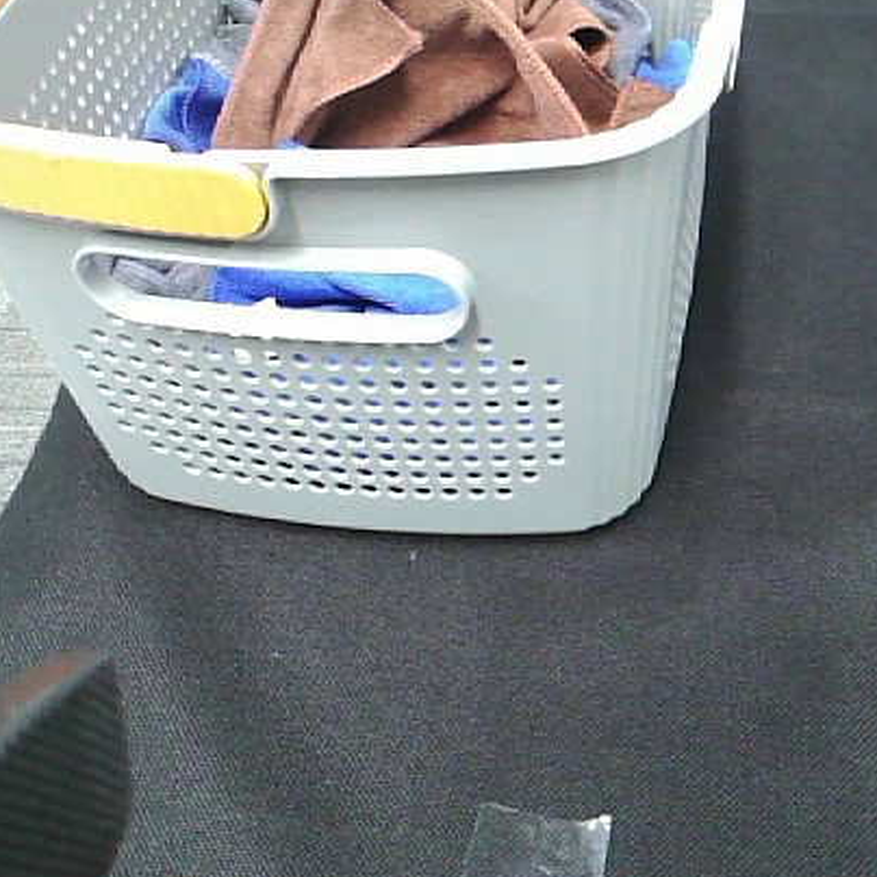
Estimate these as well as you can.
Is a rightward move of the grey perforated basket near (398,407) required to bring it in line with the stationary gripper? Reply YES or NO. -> YES
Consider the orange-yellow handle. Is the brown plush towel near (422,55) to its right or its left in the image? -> right
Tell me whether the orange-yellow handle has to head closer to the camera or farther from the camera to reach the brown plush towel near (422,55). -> farther
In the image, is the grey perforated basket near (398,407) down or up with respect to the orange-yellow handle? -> down
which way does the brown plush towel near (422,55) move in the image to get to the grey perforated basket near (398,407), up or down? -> down
